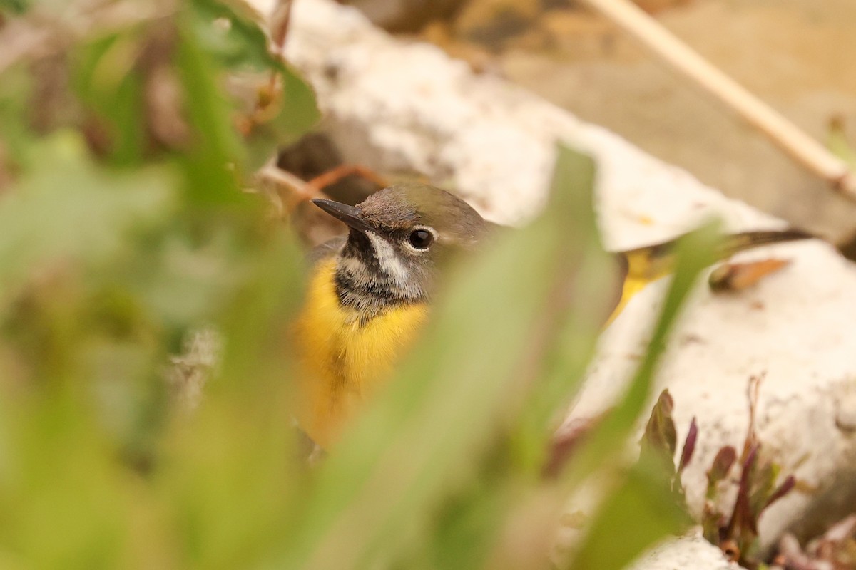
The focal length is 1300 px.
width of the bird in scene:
0.04 meters
